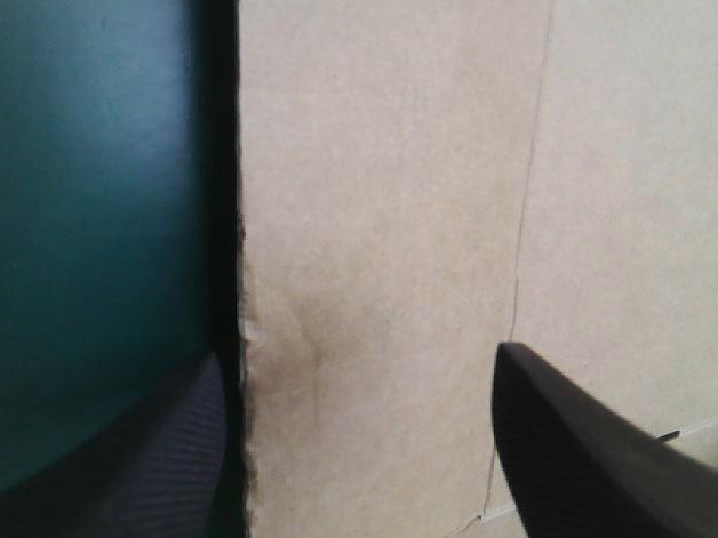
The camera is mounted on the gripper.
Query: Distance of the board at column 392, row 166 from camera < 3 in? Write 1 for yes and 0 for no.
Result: 0
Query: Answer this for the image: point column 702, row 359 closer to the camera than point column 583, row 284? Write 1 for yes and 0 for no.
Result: 0
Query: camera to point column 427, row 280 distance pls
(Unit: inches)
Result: approximately 6 in
